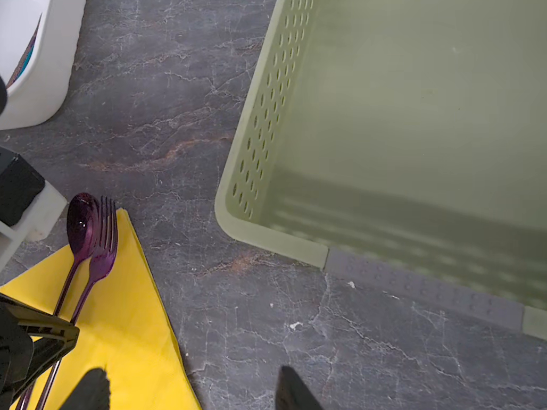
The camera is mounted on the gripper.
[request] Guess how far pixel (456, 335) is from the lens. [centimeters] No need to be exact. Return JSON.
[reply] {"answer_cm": 26}
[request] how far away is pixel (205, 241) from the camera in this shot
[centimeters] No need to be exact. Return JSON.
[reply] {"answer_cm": 28}
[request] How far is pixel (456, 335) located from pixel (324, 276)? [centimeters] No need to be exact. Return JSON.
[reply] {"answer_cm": 8}
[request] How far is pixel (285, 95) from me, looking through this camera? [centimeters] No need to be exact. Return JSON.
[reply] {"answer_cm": 29}
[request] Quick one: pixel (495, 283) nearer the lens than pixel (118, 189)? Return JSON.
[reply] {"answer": true}
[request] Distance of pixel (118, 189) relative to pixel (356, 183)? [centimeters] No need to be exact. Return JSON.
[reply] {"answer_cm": 20}
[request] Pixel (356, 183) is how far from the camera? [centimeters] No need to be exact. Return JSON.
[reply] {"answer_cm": 28}
